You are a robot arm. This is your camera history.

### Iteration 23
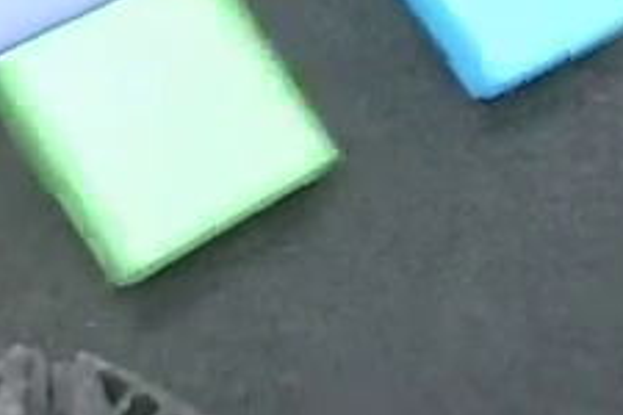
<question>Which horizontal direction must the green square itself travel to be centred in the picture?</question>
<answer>right</answer>

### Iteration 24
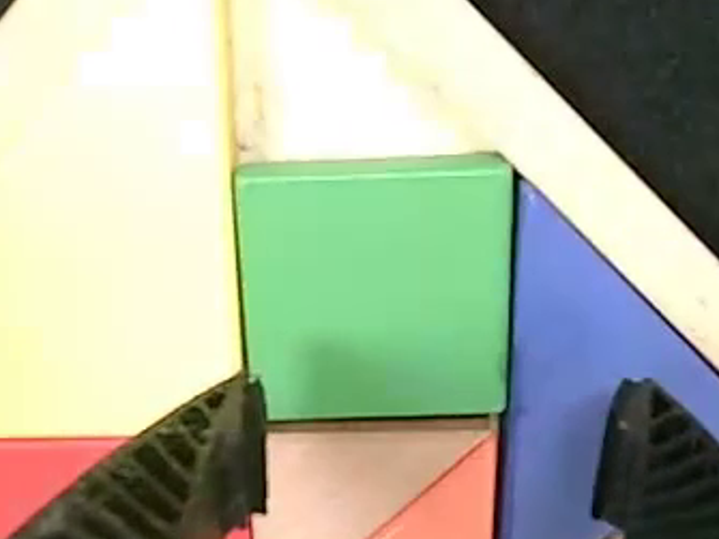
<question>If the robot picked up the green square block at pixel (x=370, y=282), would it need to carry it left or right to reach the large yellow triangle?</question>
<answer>left</answer>
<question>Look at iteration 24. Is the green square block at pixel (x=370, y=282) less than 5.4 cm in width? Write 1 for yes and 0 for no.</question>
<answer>1</answer>
